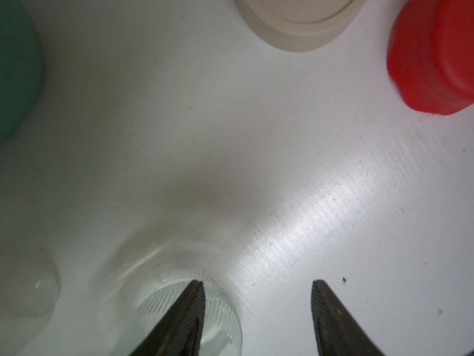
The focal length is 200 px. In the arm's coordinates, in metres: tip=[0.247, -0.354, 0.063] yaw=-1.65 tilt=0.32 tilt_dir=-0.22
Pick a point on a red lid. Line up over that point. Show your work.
Red lid: at (467, 52)
Going straight down, the gripper lands at: (255, 242)
Offset right in the picture ≈ 0.102 m
Offset up in the picture ≈ 0.105 m
Picture right, in the arm's axes = (cos(yaw), sin(yaw)) = (cos(-1.65), sin(-1.65)) = (-0.079, -0.997)
Picture up, in the arm's axes = (-sin(yaw), cos(yaw)) = (0.997, -0.079)
Move = offset right × picture right + offset up × picture up = 0.102 × (-0.079, -0.997) + 0.105 × (0.997, -0.079) = (0.097, -0.110) m
Target = tip + move = (0.247, -0.354) + (0.097, -0.110) = (0.344, -0.464) m
Distance to move = √(0.097² + (-0.110)²) = 0.147 m
Already lined up (within 0.02 m)? 0.147 ≥ 0.02, so no
